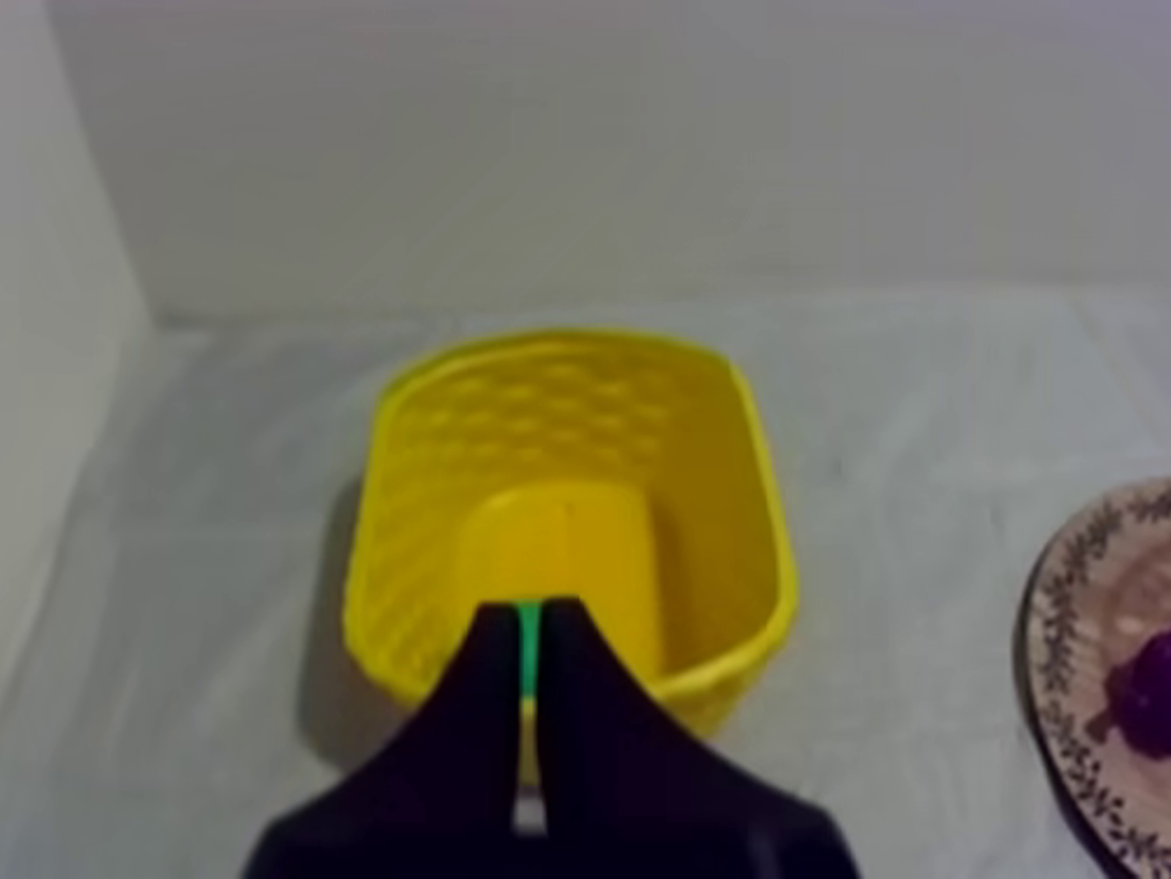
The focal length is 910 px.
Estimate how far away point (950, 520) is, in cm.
51.6
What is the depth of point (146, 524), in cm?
58.0
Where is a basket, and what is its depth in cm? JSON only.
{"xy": [566, 478], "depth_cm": 56.1}
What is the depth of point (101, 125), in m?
0.611
